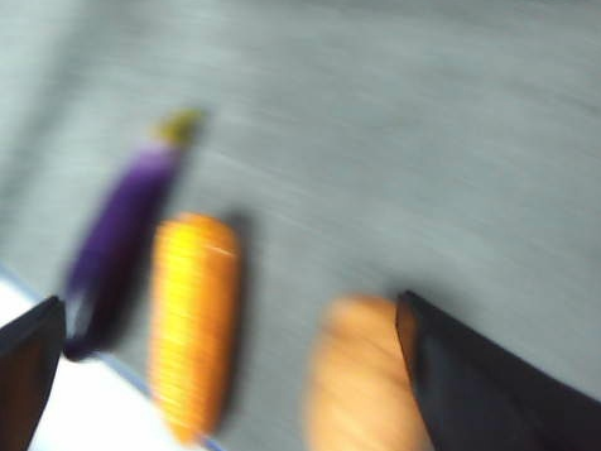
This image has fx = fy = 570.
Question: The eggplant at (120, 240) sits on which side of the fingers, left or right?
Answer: It's left for the eggplant at (120, 240).

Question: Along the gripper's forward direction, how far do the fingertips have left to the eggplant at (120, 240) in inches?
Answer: 10.5 inches from the fingertips.

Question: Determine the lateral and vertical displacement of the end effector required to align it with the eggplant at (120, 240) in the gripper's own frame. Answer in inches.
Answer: The gripper should go 3.2 inches to the left and 4.8 inches down.

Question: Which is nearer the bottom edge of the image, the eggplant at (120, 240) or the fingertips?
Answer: The fingertips are nearer the bottom of the image than the eggplant at (120, 240).

